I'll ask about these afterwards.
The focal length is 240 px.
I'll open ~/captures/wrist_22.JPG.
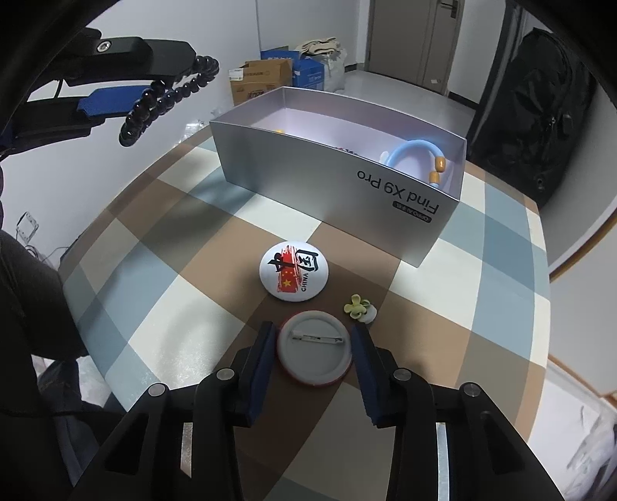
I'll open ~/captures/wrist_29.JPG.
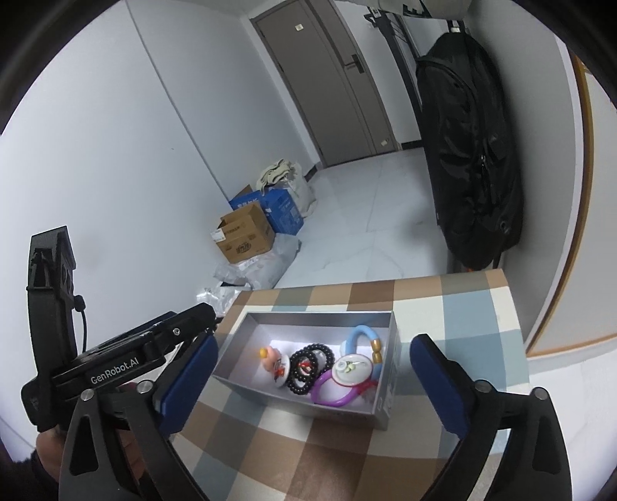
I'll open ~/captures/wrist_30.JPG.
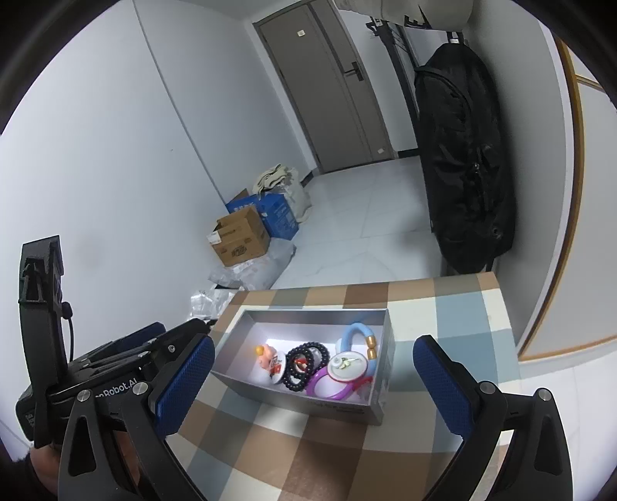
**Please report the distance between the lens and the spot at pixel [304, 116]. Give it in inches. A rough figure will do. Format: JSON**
{"answer_in": 84}

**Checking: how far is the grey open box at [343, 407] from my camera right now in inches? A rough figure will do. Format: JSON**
{"answer_in": 6}

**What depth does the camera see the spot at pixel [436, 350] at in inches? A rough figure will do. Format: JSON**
{"answer_in": 3}

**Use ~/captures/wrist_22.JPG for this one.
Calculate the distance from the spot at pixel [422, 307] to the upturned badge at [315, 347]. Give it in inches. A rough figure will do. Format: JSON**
{"answer_in": 3}

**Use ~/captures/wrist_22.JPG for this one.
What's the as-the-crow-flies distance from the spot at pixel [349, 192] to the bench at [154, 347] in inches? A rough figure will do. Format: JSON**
{"answer_in": 6}

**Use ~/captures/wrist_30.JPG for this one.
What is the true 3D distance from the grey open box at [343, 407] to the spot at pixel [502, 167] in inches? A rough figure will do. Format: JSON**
{"answer_in": 16}

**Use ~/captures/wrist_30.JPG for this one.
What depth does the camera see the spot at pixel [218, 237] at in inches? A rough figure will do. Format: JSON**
{"answer_in": 45}

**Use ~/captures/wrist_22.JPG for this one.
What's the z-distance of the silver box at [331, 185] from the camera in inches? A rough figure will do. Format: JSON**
{"answer_in": 5}

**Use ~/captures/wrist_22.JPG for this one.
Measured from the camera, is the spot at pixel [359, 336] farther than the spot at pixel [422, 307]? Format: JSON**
{"answer": false}

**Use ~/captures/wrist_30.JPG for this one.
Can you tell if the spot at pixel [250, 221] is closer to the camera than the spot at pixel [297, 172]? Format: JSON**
{"answer": true}

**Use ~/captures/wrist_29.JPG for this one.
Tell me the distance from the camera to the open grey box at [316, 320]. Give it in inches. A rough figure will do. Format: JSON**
{"answer_in": 10}

